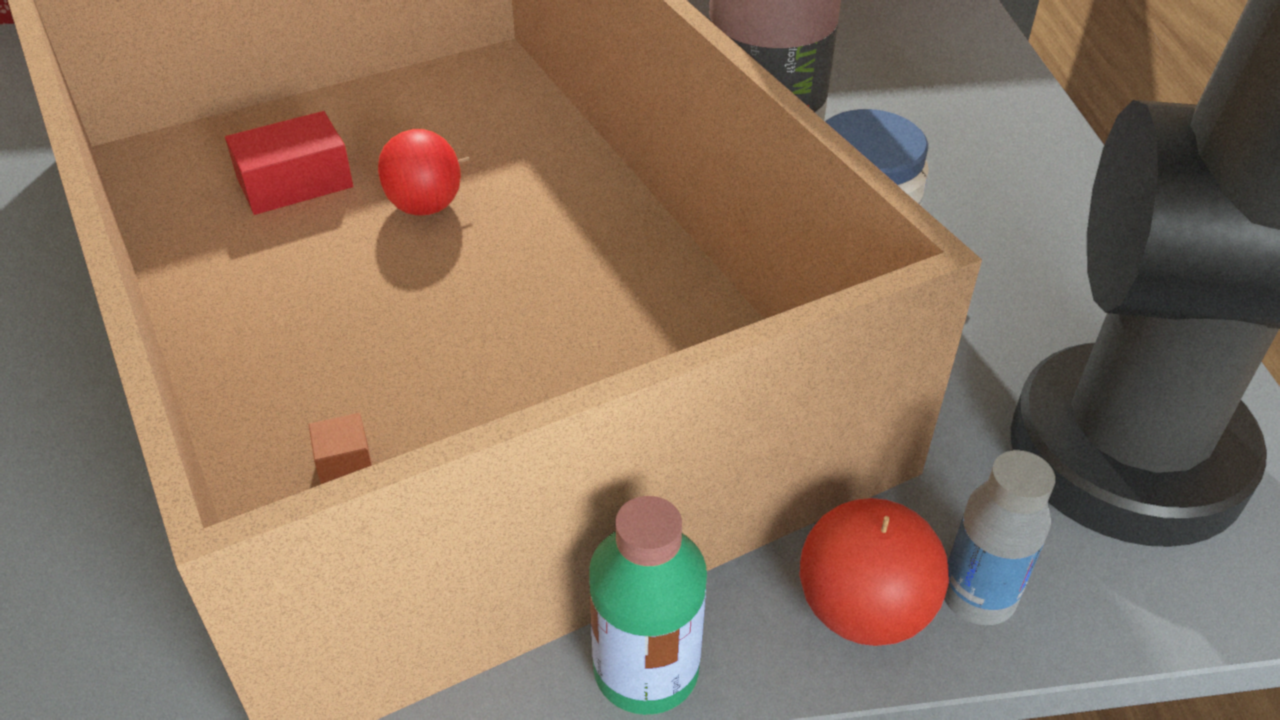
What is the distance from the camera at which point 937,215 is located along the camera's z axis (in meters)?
0.885

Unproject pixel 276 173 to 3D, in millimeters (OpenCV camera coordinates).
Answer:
(-271, -139, 860)

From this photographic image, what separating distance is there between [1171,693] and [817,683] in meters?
0.195

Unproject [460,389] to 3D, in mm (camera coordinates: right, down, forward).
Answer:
(-116, 19, 748)

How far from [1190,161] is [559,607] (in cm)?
37.7

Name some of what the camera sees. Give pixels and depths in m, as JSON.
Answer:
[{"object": "box", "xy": [289, 162], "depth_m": 0.860}, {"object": "bottle", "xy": [1000, 539], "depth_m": 0.579}]

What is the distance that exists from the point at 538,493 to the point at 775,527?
181 mm

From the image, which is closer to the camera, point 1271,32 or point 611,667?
point 1271,32

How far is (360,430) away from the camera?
2.237 feet

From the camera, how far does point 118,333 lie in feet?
1.779

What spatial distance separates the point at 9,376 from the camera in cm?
75.8

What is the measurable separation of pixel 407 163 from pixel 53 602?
0.371 m

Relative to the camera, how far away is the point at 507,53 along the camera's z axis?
1044 millimetres

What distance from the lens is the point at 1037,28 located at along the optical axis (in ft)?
4.089

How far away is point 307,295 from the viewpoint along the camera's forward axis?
2.663ft

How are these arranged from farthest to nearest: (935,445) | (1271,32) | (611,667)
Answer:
(935,445)
(611,667)
(1271,32)

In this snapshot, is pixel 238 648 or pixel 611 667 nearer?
pixel 238 648

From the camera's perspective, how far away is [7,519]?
67.6 centimetres
